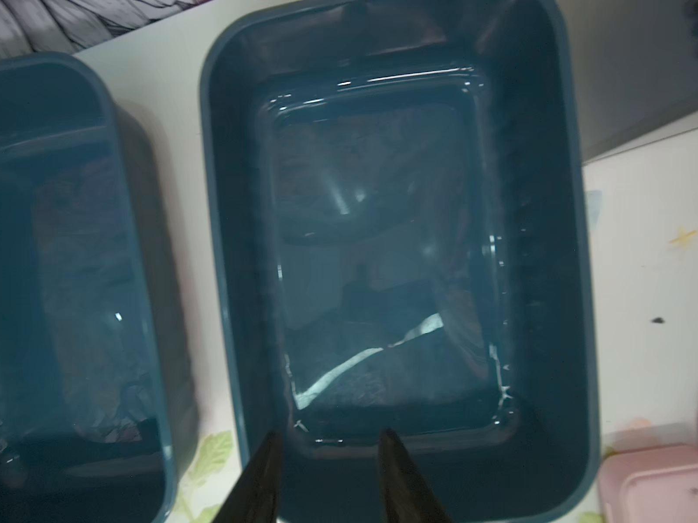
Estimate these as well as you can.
Tell me how far into the scene pixel [432, 312] sits, measured from the camera. Measure in centimetres. Answer: Its depth is about 27.1 centimetres.
From the camera, how far is pixel [330, 32], in centimetres? Answer: Depth: 22.6 centimetres.
what is distance of pixel [495, 459] to the camera
Measure in centimetres. Answer: Pixel [495, 459] sits about 24.1 centimetres away.
